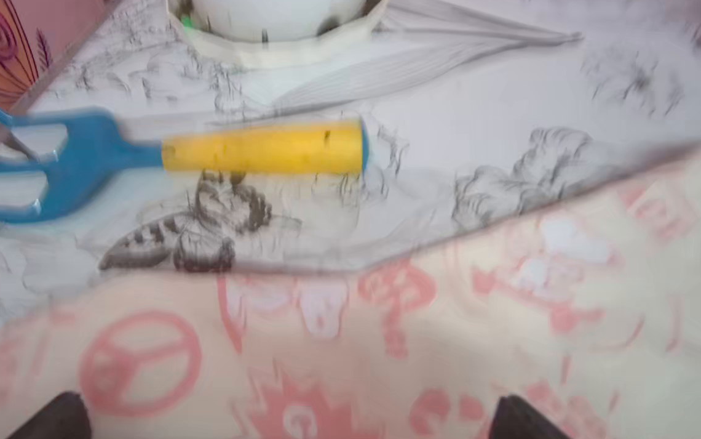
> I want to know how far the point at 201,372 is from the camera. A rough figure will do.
0.11 m.
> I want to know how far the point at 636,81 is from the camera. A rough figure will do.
0.27 m.
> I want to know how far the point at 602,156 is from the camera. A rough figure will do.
0.23 m.
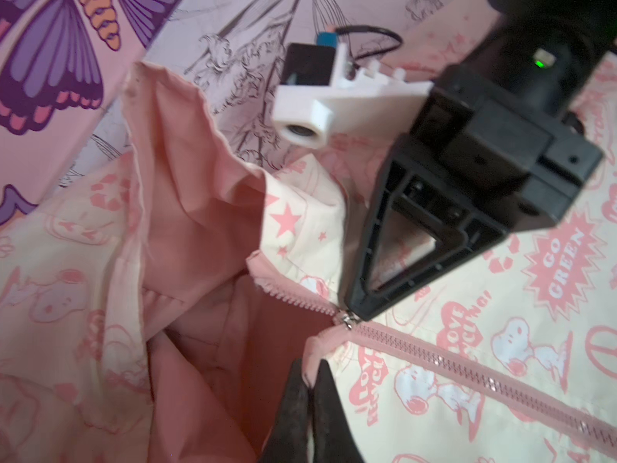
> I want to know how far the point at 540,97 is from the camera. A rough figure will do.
0.11 m.
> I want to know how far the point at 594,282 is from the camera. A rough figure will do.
0.18 m.
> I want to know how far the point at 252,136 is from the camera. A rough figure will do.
0.24 m.
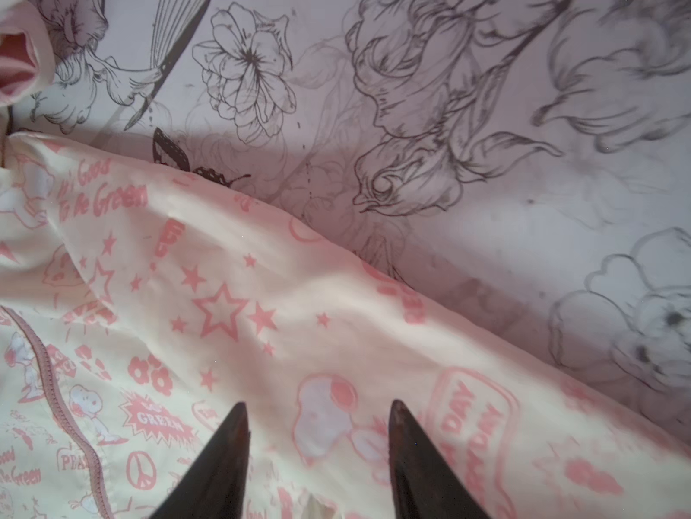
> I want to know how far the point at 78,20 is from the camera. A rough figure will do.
0.15 m.
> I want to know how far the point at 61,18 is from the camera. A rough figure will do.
0.15 m.
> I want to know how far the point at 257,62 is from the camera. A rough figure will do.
0.15 m.
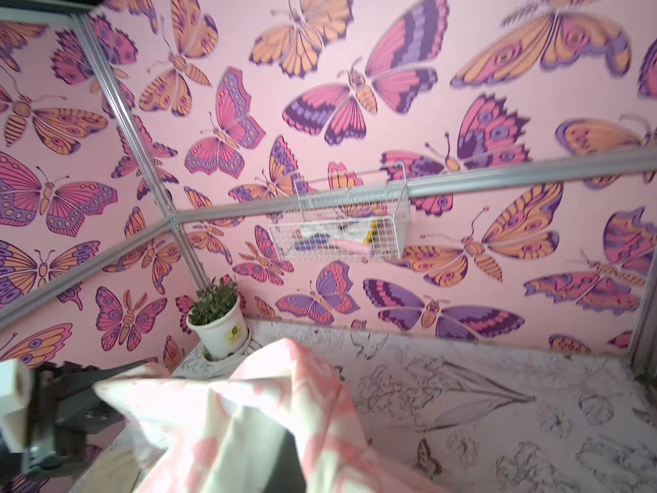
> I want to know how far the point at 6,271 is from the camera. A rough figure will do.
0.61 m.
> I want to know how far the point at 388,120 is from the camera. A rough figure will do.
0.60 m.
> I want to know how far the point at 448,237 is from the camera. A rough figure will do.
0.65 m.
